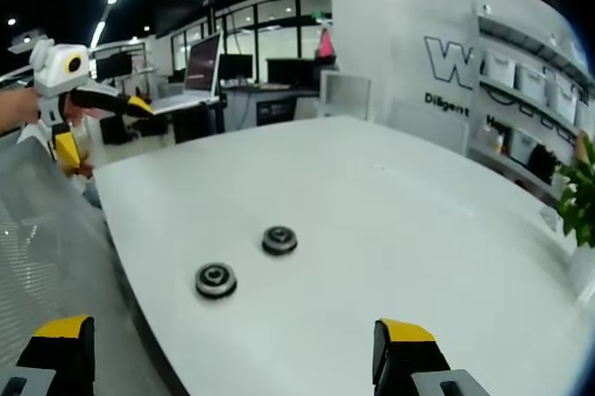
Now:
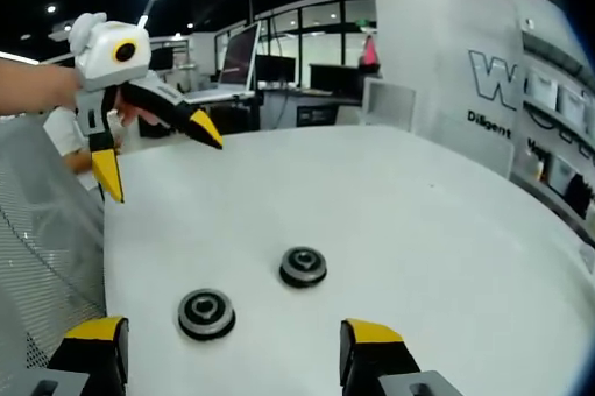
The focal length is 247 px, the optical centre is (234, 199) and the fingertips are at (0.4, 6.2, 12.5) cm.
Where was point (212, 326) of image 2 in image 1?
[222, 287]
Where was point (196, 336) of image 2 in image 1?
[209, 296]
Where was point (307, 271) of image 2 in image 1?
[283, 243]
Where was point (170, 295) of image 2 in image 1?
[182, 272]
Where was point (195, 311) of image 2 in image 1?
[208, 278]
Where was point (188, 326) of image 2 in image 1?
[203, 289]
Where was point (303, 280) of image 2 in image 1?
[280, 249]
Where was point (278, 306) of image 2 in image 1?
[265, 270]
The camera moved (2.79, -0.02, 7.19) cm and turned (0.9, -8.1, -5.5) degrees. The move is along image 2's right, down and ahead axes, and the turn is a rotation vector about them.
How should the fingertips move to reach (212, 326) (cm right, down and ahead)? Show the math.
Same point in image 1: (222, 287)
Lens distortion: significant, but it mostly cancels in the depth
With the camera's turn undone = (222, 287) rotated by (-0.9, 8.1, 5.5) degrees = (248, 292)
Shift in x = 248 − 212 = 36 px
Pixels from centre = 248 − 234 = 14 px
Depth = (focal length × move right − pixels from centre × move ahead) ÷ shift = (247 × 2.79 − 14 × 7.19) ÷ 36 = (689.13 − 100.66) ÷ 36 = 588.47 ÷ 36 = 16.3 cm
Right of the camera ≈ -1.6 cm
Down from the camera ≈ 9.3 cm
From the fingertips = (right, down, depth) − fingertips = (-1.6, 9.3, 16.3) − (0.4, 6.2, 12.5) = (-2.0, 3.1, 3.8) cm
If I closed now, would that point be between the fingertips? no
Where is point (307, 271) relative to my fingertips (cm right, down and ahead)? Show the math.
Same point in image 1: (283, 243)
Lens distortion: too large to triangulate
Depth ≈ 20.2 cm
Right of the camera ≈ 6.4 cm
Down from the camera ≈ 6.3 cm
From the fingertips = (right, down, depth) − fingertips = (6.4, 6.3, 20.2) − (0.4, 6.2, 12.5) = (6.0, 0.1, 7.7) cm
If I closed now, would that point be between the fingertips? no
